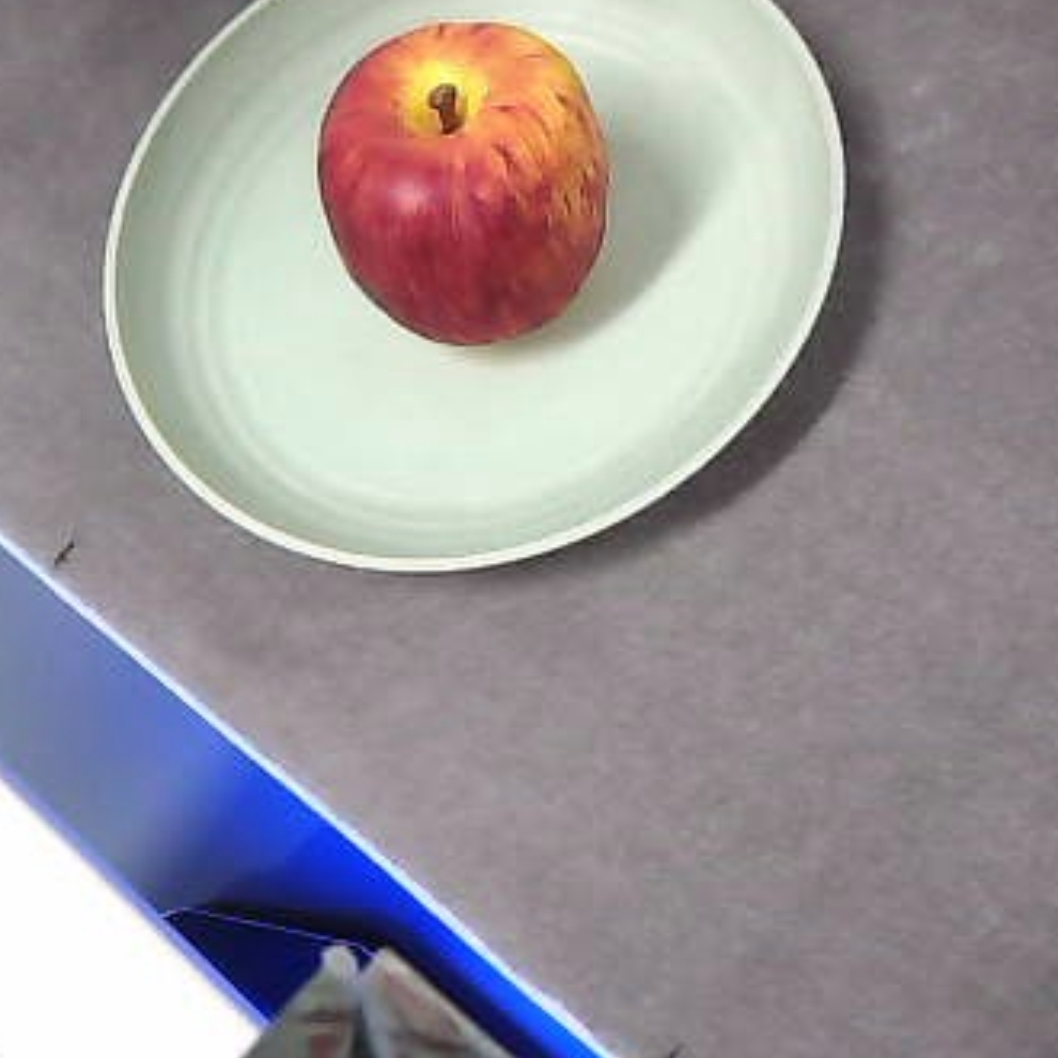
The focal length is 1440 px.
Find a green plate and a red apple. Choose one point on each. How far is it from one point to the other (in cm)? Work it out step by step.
Green plate: at (376, 447), depth ≈ 39.9 cm
Red apple: at (460, 168), depth ≈ 33.6 cm
Gap across the image ≈ 5.6 cm
Depth gap = 39.9 - 33.6 = 6.3 cm
Distance = sqrt(gap across the image^2 + depth gap^2) = sqrt(5.6^2 + 6.3^2) = 8.4 cm
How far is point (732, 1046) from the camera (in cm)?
33.9
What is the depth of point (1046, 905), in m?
0.330
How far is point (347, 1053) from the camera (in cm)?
11.3
